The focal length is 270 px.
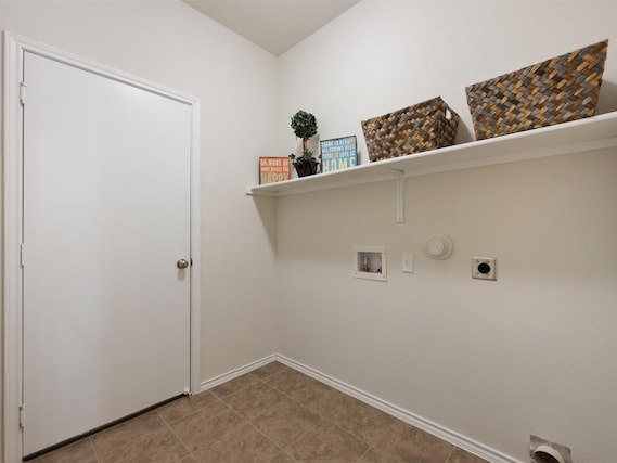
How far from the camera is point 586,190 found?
1046 mm

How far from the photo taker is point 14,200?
1.36m

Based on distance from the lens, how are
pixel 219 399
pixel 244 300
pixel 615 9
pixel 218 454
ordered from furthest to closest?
pixel 244 300, pixel 219 399, pixel 218 454, pixel 615 9

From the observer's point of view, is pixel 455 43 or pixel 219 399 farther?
pixel 219 399

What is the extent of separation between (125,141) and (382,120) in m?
1.50

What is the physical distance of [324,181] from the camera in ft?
6.25

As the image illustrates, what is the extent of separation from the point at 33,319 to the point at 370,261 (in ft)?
6.03

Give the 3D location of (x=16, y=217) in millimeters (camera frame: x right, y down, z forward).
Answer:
(-1384, -67, 1366)

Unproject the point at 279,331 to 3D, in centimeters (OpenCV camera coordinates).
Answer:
(-25, 89, 242)

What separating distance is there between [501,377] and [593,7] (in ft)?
5.37

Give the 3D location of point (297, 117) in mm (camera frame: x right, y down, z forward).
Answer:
(-74, -860, 2052)

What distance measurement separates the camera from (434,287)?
1465 mm

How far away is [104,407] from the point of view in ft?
5.29

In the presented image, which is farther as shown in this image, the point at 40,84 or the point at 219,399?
the point at 219,399

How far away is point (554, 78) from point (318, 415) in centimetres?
201

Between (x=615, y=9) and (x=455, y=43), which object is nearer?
(x=615, y=9)

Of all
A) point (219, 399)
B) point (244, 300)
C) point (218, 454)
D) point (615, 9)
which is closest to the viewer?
point (615, 9)

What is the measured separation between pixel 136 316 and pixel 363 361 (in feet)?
4.83

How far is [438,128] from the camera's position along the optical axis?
1.25 m

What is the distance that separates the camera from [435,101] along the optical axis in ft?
4.03

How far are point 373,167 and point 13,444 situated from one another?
7.26 feet

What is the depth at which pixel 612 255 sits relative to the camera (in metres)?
1.00

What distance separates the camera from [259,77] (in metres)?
2.35
